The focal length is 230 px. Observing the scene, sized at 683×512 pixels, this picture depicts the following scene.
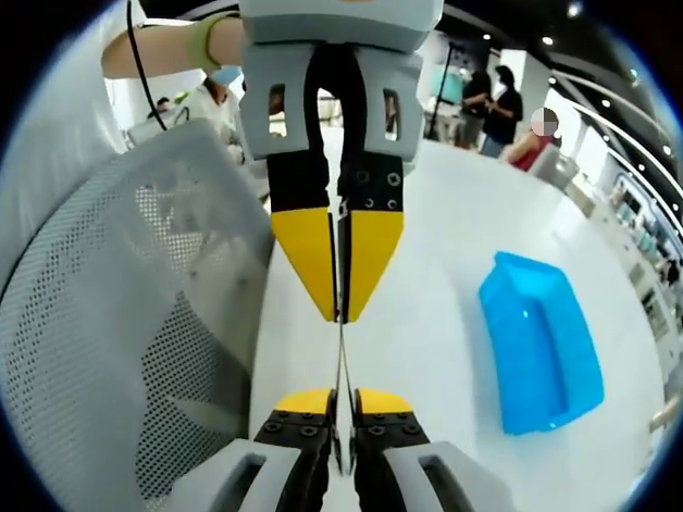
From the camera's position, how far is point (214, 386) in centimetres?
14.2

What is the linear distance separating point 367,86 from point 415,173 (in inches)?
15.00

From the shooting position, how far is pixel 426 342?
17.3cm

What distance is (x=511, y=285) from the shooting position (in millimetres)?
157

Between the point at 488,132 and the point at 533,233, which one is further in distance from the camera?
the point at 488,132

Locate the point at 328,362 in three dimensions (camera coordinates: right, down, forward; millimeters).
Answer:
(-9, 79, 157)

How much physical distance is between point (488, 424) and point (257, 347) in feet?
0.656

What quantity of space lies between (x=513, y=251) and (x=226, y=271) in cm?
37.7

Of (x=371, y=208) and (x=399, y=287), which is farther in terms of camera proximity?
(x=399, y=287)

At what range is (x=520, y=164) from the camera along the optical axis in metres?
1.139

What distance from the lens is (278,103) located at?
0.260 feet

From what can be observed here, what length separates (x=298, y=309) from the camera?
7.43 inches

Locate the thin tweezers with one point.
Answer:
(340,354)

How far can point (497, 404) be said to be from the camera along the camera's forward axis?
0.129 meters

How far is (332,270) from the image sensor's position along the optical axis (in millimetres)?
85

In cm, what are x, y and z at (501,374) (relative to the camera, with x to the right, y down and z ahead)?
(13.4, 9.5, 13.8)

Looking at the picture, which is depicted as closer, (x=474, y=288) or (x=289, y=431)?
(x=289, y=431)

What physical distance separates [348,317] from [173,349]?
151 millimetres
